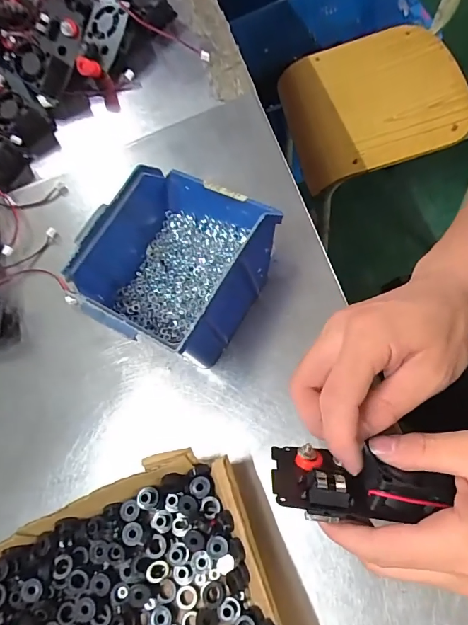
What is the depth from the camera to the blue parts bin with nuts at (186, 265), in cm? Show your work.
Edges: (85, 227), (257, 296)
Actual size parallel to the image plane ≈ 15.0 cm
Size in the image = √((257 − 85)² + (296 − 227)²) = 185 px
Focal length ≈ 390 px
Depth = focal length × actual size / size in the image = 390 × 15.0 / 185 = 31.6 cm
